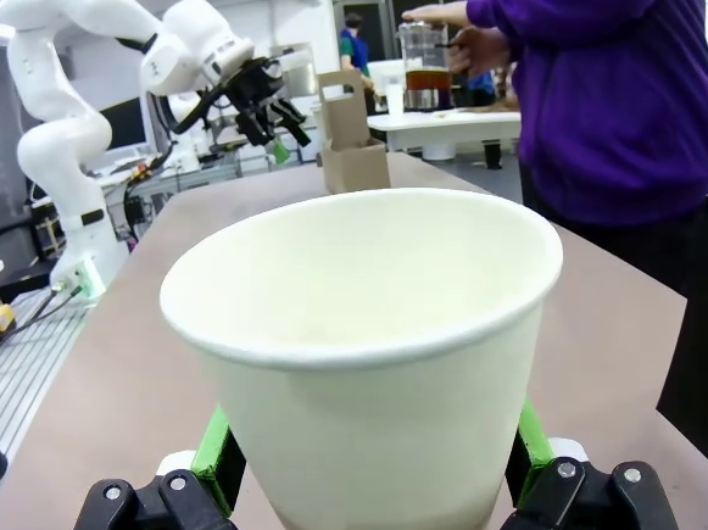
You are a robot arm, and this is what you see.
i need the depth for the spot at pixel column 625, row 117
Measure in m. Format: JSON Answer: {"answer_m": 0.47}
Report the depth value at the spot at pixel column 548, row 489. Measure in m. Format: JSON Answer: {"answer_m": 0.08}
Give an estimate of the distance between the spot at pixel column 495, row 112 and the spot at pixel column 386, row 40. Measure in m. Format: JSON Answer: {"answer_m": 4.80}
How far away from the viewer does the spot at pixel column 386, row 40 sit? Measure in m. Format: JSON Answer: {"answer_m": 6.03}
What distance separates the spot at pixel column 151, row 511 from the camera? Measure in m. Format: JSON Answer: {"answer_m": 0.08}
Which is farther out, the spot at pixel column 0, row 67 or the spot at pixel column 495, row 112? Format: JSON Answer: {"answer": "spot at pixel column 0, row 67"}
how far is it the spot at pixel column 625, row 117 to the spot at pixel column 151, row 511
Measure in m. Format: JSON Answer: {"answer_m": 0.60}
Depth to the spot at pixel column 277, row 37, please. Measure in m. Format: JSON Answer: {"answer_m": 5.82}
